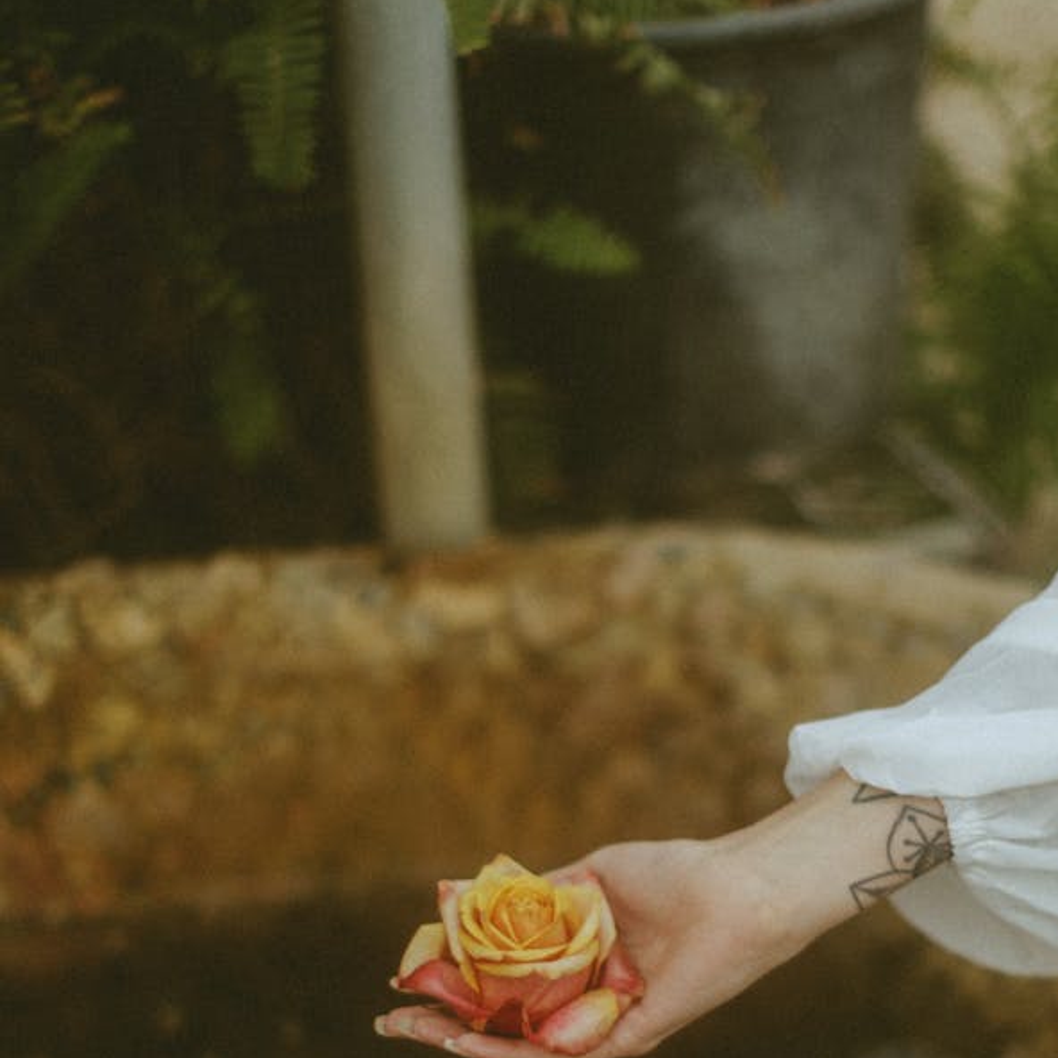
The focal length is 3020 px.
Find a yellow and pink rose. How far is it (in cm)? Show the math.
Pixel: (526, 958)
Endpoints: (417, 932), (642, 985)
Apparent size = sqrt((642 - 417)^2 + (985 - 932)^2) = 231 px
True size: about 8.8 cm
Depth = focal length * true size / apparent size = 3020 * 8.8 / 231 = 115.0 cm
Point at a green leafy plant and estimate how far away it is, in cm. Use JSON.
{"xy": [1055, 261], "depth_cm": 182.7}
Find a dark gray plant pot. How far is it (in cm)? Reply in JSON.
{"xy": [737, 240], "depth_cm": 179.0}
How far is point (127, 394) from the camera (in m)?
1.666
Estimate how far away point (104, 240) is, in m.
1.586
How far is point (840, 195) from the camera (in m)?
1.804
